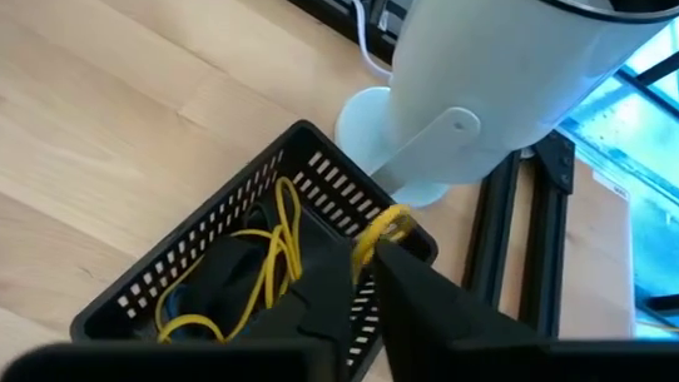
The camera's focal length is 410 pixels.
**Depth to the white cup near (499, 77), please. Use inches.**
About 7.0 inches.

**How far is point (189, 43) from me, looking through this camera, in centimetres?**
Somewhere near 28.7 centimetres.

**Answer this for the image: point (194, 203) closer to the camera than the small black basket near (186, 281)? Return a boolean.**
false

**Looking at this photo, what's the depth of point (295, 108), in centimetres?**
Its depth is about 30.4 centimetres.

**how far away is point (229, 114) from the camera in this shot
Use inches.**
The depth is 11.0 inches.

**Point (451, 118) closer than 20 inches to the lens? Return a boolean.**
true

